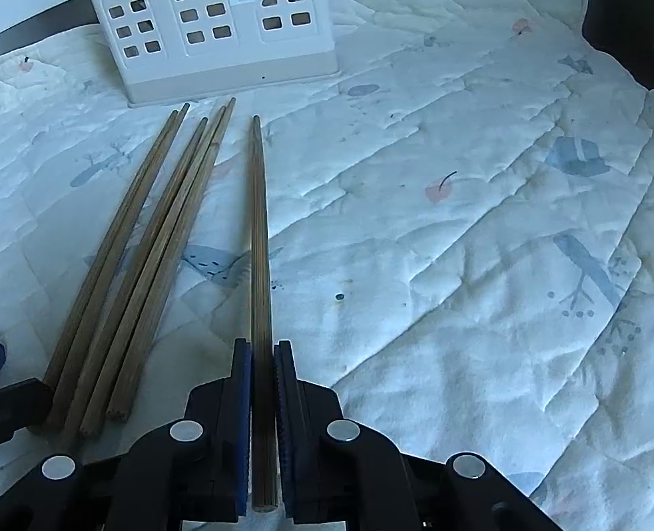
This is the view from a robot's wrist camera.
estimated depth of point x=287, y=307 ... 15.6 cm
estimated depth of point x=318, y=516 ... 6.6 cm
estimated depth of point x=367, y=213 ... 18.9 cm
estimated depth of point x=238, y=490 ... 6.5 cm
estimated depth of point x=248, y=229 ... 19.0 cm
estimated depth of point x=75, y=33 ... 37.2 cm
